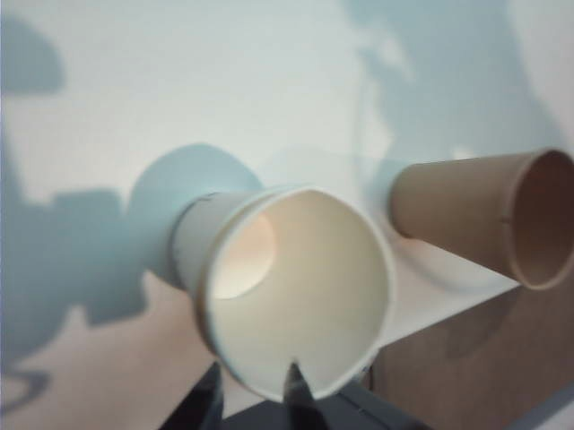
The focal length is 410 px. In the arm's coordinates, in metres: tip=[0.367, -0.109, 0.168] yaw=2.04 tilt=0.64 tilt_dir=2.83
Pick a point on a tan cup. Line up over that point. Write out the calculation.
Tan cup: at (497, 210)
Going straight down, the gripper lands at: (208, 327)
Offset right in the picture: about 0.148 m
Offset up in the picture: about 0.036 m
Picture right, in the arm's axes = (cos(yaw), sin(yaw)) = (cos(2.04), sin(2.04)) = (-0.452, 0.892)
Picture up, in the arm's axes = (-sin(yaw), cos(yaw)) = (-0.892, -0.452)
Move = offset right * picture right + offset up * picture up = 0.148 * (-0.452, 0.892) + 0.036 * (-0.892, -0.452) = (-0.099, 0.116) m
New position = tip + move = (0.367, -0.109) + (-0.099, 0.116) = (0.268, 0.007) m
Distance to move = sqrt((-0.099)^2 + 0.116^2) = 0.153 m
Lined up to begin with (within 0.02 m)? 0.153 >= 0.02, so no
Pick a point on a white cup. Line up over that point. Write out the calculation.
White cup: at (285, 270)
Going straight down, the gripper lands at: (208, 327)
Offset right in the picture: about 0.069 m
Offset up in the picture: about -0.004 m
Picture right, in the arm's axes = (cos(yaw), sin(yaw)) = (cos(2.04), sin(2.04)) = (-0.452, 0.892)
Picture up, in the arm's axes = (-sin(yaw), cos(yaw)) = (-0.892, -0.452)
Move = offset right * picture right + offset up * picture up = 0.069 * (-0.452, 0.892) + (-0.004) * (-0.892, -0.452) = (-0.028, 0.063) m
New position = tip + move = (0.367, -0.109) + (-0.028, 0.063) = (0.339, -0.046) m
Distance to move = sqrt((-0.028)^2 + 0.063^2) = 0.069 m
Lined up to begin with (within 0.02 m)? 0.069 >= 0.02, so no
